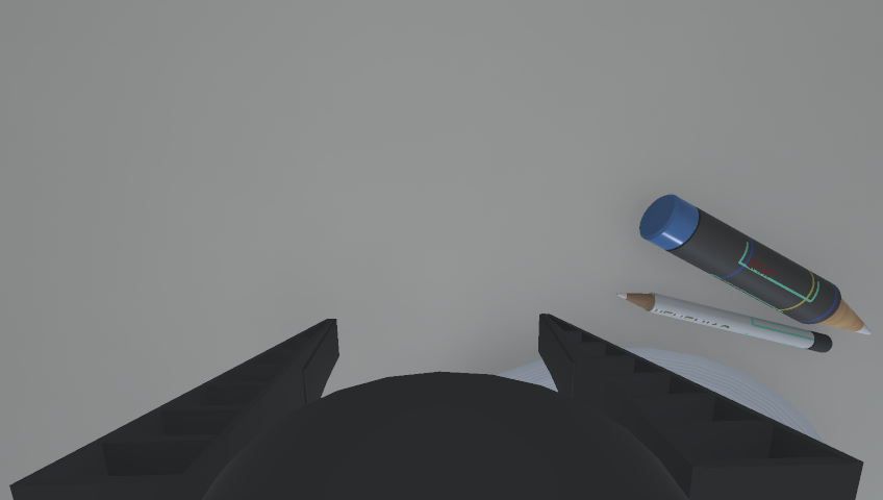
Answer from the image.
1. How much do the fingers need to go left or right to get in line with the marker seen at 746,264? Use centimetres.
right: 10.9
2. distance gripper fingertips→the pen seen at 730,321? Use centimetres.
11.5
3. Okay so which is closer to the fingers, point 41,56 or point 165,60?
point 165,60
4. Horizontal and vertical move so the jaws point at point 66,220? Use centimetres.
left: 13.4, up: 4.1
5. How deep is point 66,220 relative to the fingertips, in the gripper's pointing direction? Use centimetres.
0.9
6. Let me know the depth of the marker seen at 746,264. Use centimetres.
14.6
